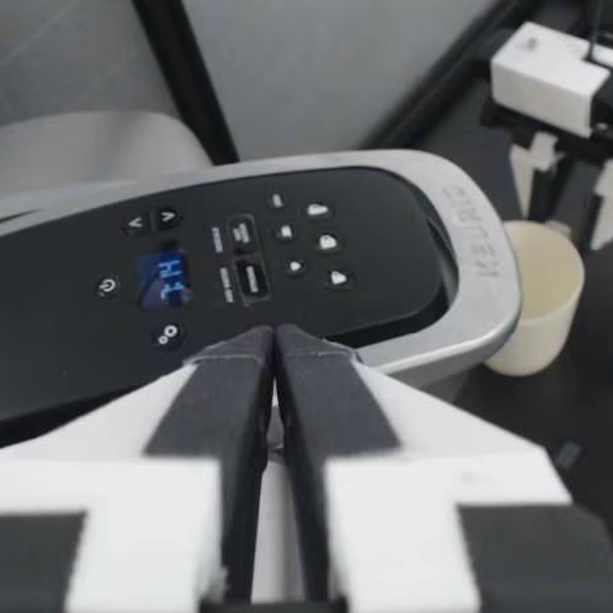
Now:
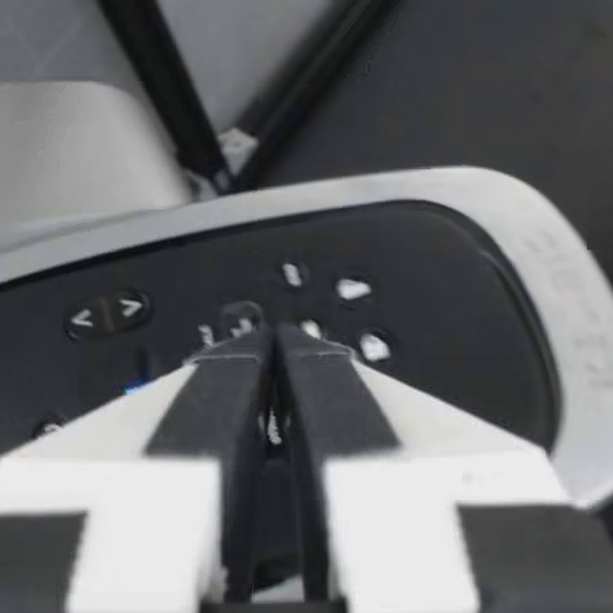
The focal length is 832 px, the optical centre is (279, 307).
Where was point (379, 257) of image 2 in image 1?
[337, 193]
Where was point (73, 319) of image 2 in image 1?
[129, 223]
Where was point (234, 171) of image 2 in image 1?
hidden
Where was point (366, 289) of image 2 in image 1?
[325, 210]
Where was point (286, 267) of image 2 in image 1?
[274, 196]
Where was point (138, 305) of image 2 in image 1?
[173, 215]
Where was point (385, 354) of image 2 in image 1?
[335, 245]
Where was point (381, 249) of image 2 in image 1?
[339, 189]
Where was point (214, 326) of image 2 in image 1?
[221, 227]
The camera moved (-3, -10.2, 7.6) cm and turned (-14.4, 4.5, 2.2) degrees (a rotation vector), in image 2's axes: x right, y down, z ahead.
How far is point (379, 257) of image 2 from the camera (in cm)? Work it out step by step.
In image 1: (337, 193)
Lens distortion: small
Without the rotation = (337, 193) rotated by (14.4, -4.5, -2.2) degrees = (264, -33)
Shift in y = -33 - 257 = -290 px
Pixels from centre = -33 - 307 = -340 px
Depth = (focal length · move down - pixels from centre · move ahead) / shift = (832 · (-10.2) - (-340) · 7.6) / (-290) = (-8486.4 - (-2584)) / (-290) = -5902.4 / (-290) = 20.4 cm
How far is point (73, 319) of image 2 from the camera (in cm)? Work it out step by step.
In image 1: (129, 223)
Lens distortion: small
Without the rotation = (129, 223) rotated by (14.4, -4.5, -2.2) degrees = (41, 6)
Shift in y = 6 - 319 = -313 px
Pixels from centre = 6 - 307 = -301 px
Depth = (focal length · move down - pixels from centre · move ahead) / shift = (832 · (-10.2) - (-301) · 7.6) / (-313) = (-8486.4 - (-2287.6)) / (-313) = -6198.8 / (-313) = 19.8 cm
